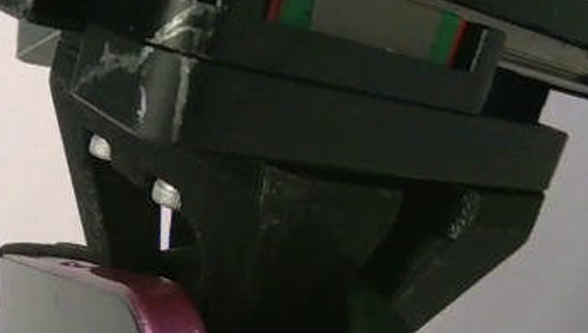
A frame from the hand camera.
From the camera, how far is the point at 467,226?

0.102 m

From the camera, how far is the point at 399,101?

0.084 m

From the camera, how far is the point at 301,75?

0.073 m

